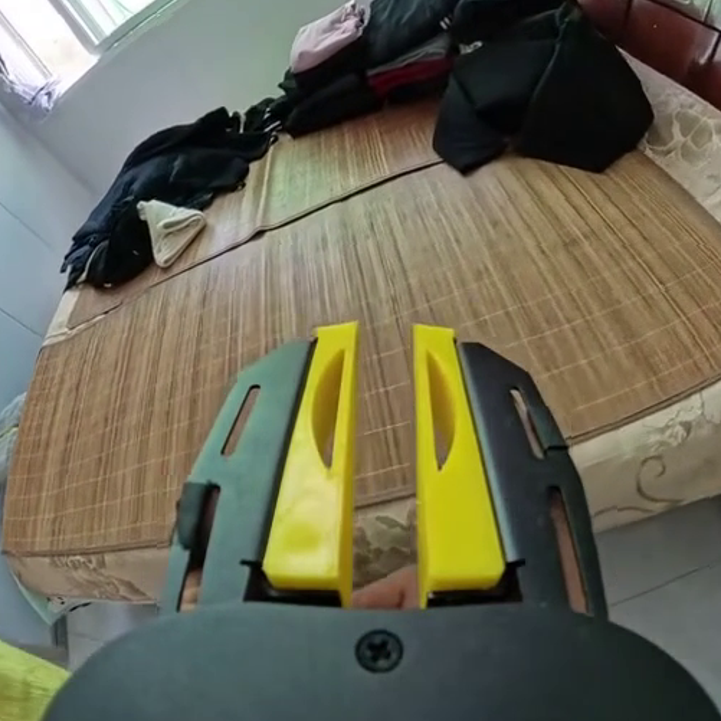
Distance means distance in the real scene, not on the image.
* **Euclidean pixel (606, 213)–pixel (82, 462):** 1213 millimeters
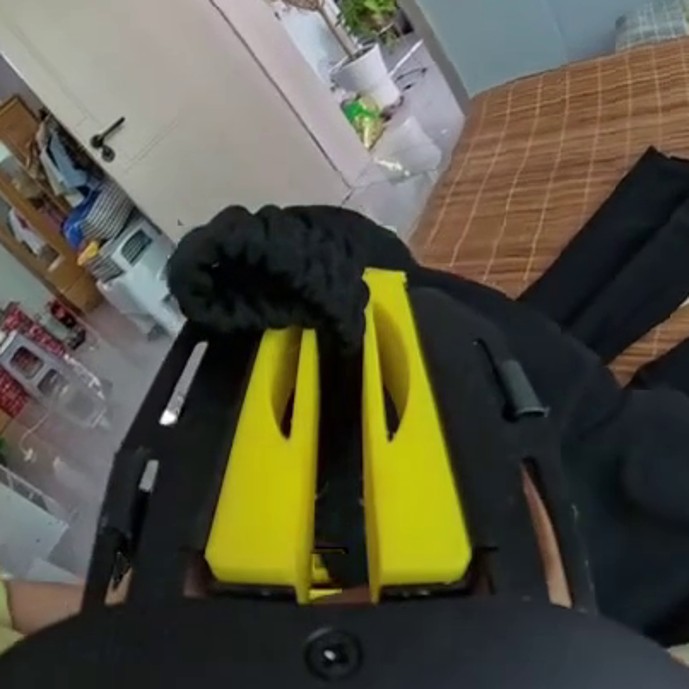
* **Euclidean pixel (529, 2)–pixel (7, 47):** 1785 millimeters
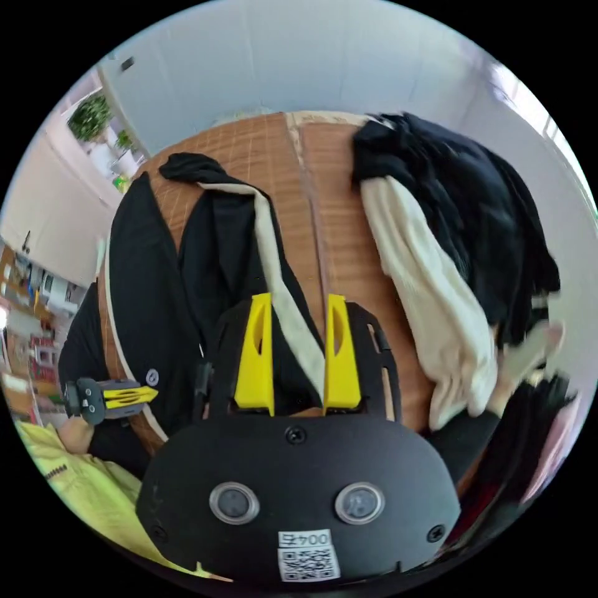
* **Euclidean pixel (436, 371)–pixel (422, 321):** 97 millimeters
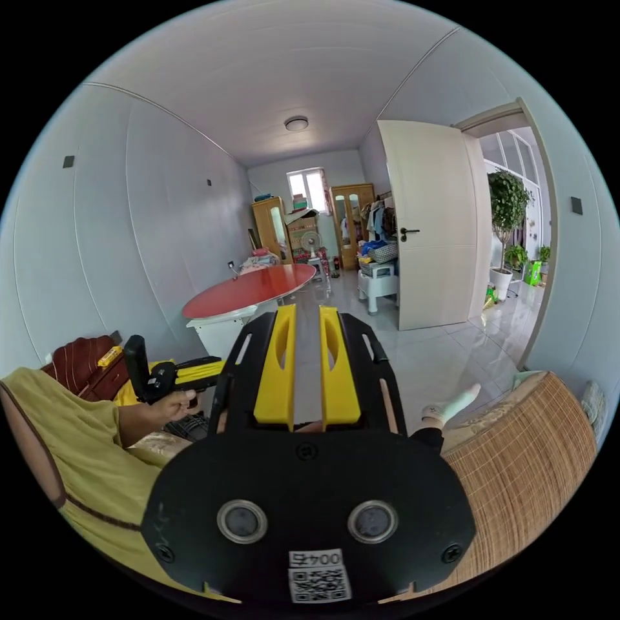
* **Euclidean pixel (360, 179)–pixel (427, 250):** 3131 millimeters
